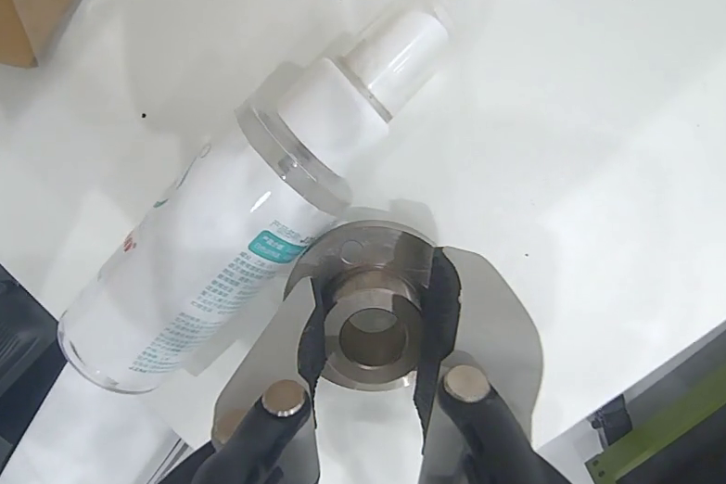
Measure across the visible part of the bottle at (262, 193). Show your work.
Actual size ≈ 3.8 cm
Edge pixels: (209, 145), (313, 239)
Apparent size = √((313 − 209)² + (239 − 145)²) = 140 px
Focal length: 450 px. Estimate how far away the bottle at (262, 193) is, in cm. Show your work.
Distance = focal length × actual size / apparent size = 450 × 3.8 / 140 = 12.2 cm
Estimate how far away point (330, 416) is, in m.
0.167
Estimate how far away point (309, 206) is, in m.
0.122
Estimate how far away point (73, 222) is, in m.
0.162
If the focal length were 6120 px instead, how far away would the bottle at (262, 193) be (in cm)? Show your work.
Distance = focal length × actual size / apparent size = 6120 × 3.8 / 140 = 166.1 cm
